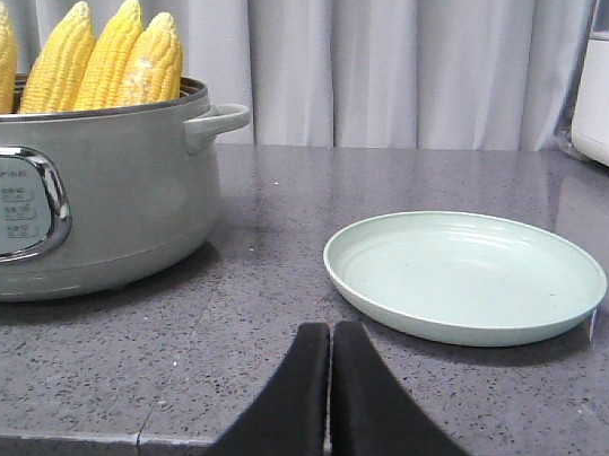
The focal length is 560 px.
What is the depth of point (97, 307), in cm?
39.8
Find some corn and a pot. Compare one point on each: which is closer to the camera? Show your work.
Corn: at (58, 69), depth ≈ 48.8 cm
Pot: at (93, 199), depth ≈ 36.0 cm
Depths: 36.0 < 48.8
Answer: pot
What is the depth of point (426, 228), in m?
0.50
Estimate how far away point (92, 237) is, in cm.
36.6
